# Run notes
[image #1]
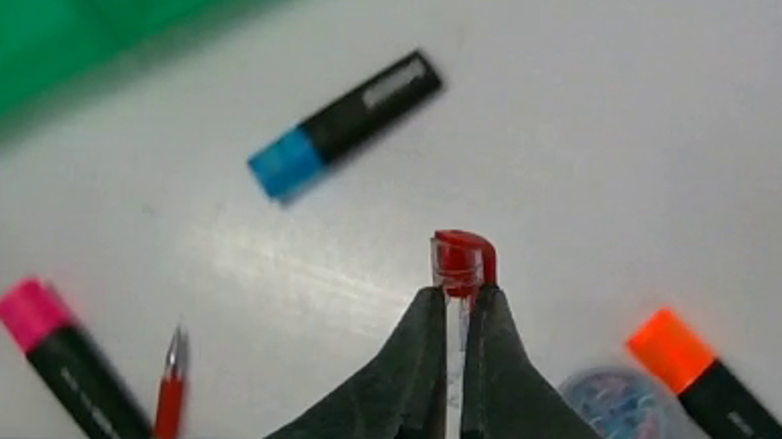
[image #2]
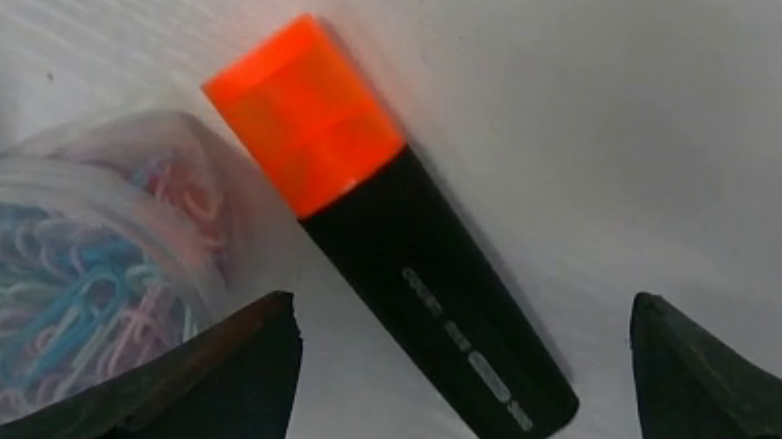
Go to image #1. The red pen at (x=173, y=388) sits 38.0 cm from the camera.
